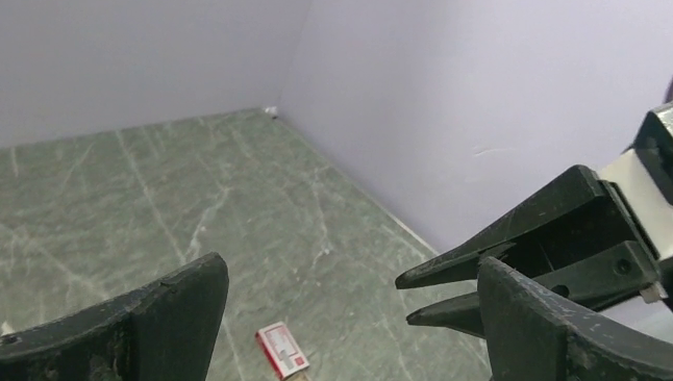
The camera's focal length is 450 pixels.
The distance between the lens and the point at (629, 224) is 22 centimeters.
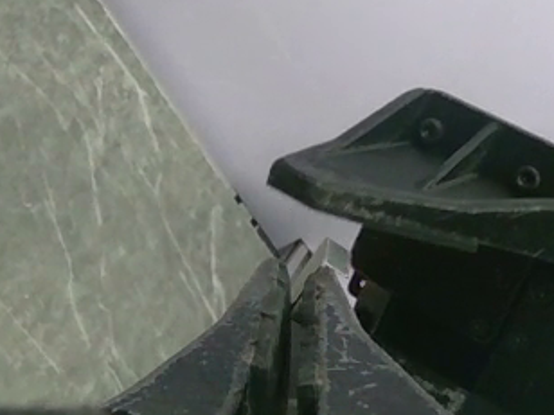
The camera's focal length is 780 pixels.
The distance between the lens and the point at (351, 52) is 75 centimeters.
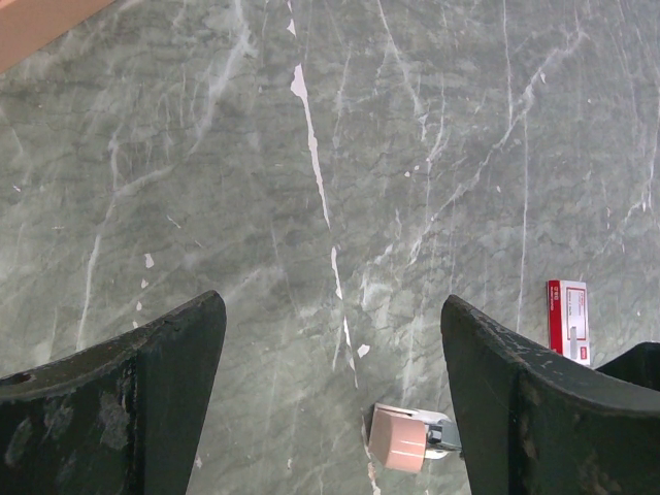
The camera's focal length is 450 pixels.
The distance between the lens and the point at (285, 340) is 24 centimeters.
